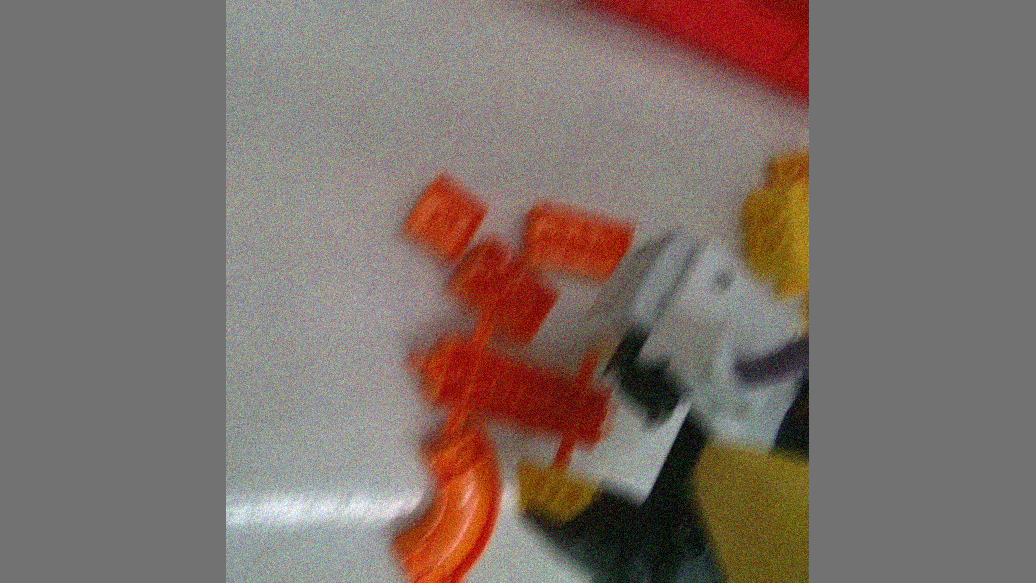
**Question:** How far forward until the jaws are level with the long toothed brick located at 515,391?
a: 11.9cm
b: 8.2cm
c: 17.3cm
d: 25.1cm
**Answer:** a

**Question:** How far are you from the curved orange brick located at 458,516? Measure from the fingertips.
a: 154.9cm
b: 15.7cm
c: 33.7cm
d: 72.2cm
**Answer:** b

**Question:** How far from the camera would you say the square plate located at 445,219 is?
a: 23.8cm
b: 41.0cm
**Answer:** a

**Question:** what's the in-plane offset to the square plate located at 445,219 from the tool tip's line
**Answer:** Left by 0.5cm, then up by 0.1cm

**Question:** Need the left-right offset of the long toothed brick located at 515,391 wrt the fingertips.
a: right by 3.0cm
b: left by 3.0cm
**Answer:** a

